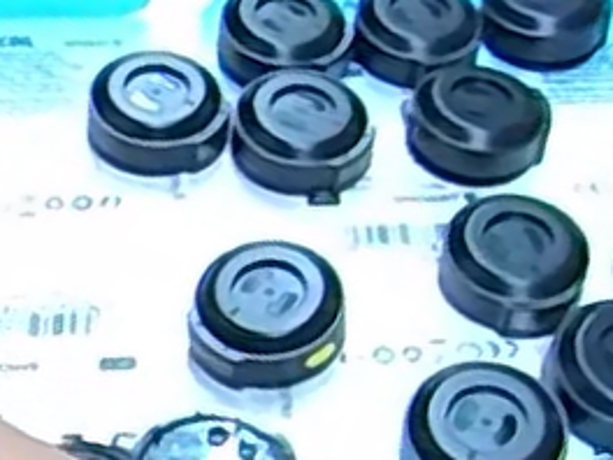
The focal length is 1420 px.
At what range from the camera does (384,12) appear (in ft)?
1.119

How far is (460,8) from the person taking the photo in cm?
34.3

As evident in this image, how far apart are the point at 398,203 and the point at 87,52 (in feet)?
0.278

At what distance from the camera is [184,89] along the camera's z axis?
0.318 metres

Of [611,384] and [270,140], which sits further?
[270,140]

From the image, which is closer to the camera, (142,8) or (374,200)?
(374,200)

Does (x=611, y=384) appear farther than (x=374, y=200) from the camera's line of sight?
No

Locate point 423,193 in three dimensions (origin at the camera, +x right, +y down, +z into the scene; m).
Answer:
(0.026, -0.008, 0.317)

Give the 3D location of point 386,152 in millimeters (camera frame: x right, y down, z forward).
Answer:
(18, -18, 321)

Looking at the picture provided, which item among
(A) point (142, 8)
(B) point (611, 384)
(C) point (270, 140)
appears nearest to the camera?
(B) point (611, 384)

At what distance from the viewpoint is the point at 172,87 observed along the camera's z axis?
0.317 meters

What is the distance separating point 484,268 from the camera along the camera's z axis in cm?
28.4

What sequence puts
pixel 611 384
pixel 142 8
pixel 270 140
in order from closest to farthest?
pixel 611 384 → pixel 270 140 → pixel 142 8

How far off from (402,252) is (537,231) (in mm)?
30

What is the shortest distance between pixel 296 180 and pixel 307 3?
0.052 m

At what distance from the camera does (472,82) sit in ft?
1.071

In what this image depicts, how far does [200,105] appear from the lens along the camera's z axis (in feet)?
1.039

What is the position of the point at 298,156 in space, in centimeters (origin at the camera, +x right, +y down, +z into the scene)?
(-0.2, -1.6, 31.0)

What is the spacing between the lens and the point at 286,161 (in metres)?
0.311

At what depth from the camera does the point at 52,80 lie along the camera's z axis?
33.6 centimetres

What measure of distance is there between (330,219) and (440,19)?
0.063 meters
